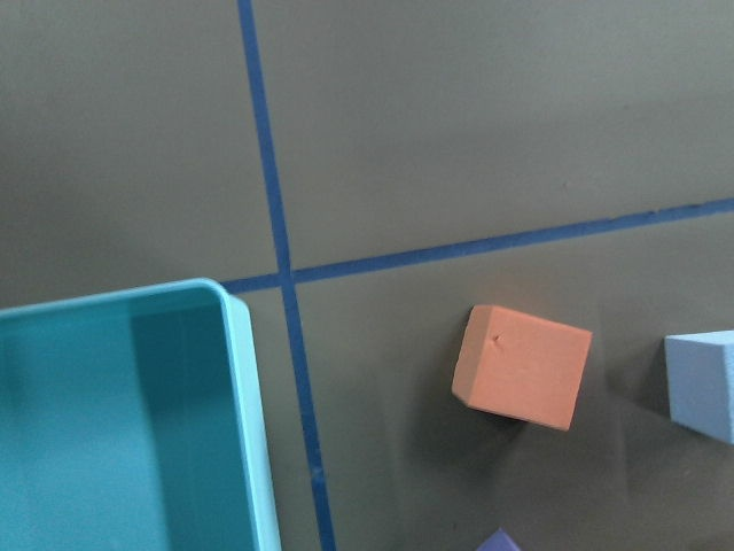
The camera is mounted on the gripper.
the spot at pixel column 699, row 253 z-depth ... 39cm
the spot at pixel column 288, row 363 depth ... 37cm
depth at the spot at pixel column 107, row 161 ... 37cm
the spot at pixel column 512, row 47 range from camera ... 39cm
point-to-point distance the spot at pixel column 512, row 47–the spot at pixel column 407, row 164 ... 12cm
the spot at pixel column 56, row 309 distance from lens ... 27cm
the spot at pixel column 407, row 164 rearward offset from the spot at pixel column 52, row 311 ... 10cm
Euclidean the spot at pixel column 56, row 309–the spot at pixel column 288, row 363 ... 15cm
